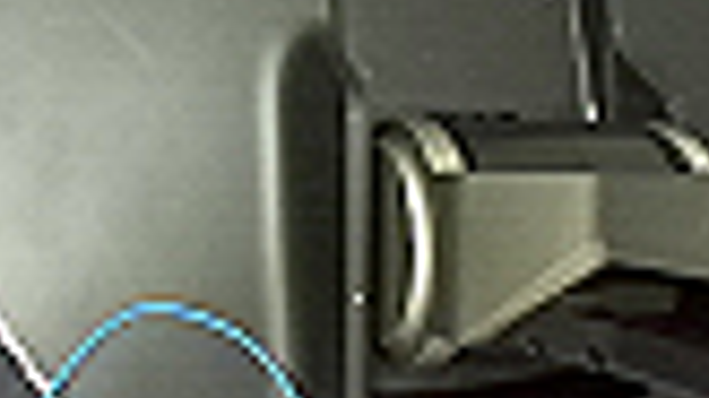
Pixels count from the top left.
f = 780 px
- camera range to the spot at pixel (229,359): 39.4 cm
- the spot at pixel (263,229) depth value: 40.6 cm
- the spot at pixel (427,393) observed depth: 45.6 cm
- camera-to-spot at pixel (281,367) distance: 40.1 cm
